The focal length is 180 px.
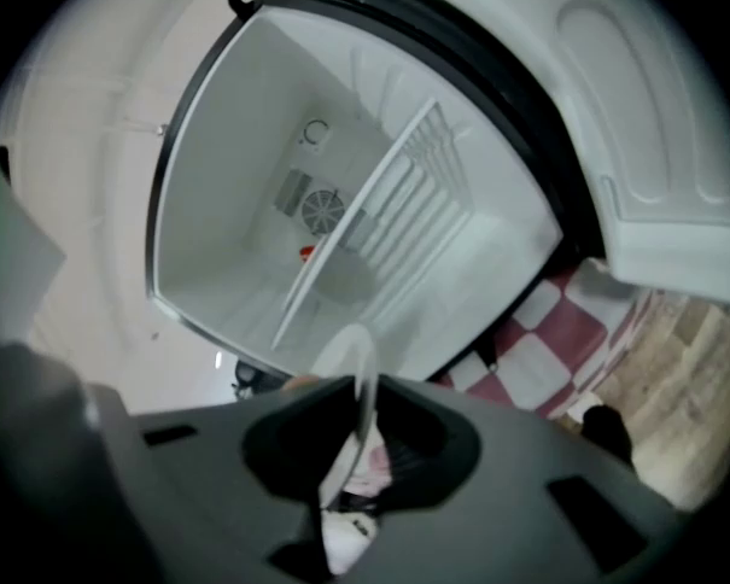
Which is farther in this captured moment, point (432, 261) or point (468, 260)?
point (432, 261)

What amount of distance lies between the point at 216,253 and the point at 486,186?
439 millimetres

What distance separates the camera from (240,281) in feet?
0.95

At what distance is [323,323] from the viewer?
0.35 metres

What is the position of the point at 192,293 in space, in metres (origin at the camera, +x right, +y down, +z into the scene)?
(-0.260, 0.004, 0.212)

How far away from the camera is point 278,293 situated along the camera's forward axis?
0.33m

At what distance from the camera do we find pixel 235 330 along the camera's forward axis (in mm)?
227

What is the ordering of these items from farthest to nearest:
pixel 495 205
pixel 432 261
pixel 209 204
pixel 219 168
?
pixel 432 261
pixel 495 205
pixel 209 204
pixel 219 168

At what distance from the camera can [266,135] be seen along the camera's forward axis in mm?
201

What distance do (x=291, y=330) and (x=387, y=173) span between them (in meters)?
0.33

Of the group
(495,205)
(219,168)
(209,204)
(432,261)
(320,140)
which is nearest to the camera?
(219,168)

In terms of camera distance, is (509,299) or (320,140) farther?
(320,140)

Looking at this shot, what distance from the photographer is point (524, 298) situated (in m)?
0.20

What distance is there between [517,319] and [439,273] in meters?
0.16

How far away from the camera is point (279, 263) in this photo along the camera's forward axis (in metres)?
0.38

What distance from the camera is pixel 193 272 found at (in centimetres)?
22.3

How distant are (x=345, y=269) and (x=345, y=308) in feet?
0.32

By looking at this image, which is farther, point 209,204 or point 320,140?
point 320,140

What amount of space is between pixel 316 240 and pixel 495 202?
319 mm

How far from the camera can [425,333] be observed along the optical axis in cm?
30.1

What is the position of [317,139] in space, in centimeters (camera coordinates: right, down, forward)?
(-8.4, -27.5, 26.3)

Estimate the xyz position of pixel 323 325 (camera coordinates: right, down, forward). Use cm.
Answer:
(-8.0, 6.5, 34.8)

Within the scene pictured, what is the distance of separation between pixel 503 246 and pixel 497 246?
0.038ft
